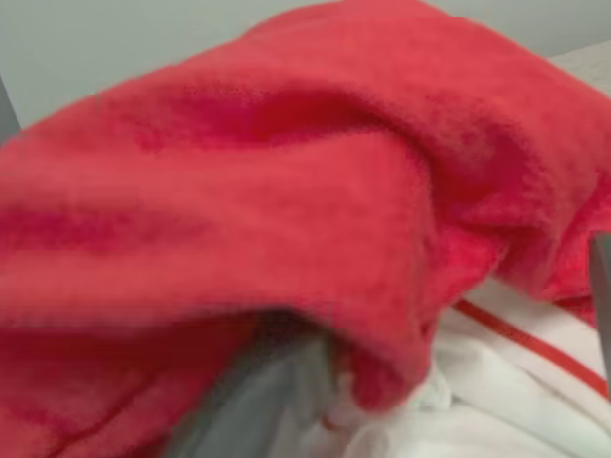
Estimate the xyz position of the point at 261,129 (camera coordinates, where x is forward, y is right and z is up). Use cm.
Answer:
(10.4, -0.7, 1.6)

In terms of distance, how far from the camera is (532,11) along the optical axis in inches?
29.96

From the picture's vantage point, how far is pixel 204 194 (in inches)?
3.68

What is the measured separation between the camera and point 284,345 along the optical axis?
8.4 cm

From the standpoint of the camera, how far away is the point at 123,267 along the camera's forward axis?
0.297 feet

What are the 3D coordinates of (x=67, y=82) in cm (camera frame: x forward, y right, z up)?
(54.9, -18.7, 12.0)

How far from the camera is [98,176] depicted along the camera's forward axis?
97 millimetres

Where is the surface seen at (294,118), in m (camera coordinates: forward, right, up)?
(0.103, -0.002, 0.018)

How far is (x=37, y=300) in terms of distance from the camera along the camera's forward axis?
3.47 inches

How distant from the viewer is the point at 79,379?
9.1 cm

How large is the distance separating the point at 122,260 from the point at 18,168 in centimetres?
2.2

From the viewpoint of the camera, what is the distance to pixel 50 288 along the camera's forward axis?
90mm

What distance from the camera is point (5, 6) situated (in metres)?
0.500

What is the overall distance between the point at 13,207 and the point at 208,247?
0.028 metres

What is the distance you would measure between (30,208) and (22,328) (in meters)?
0.017
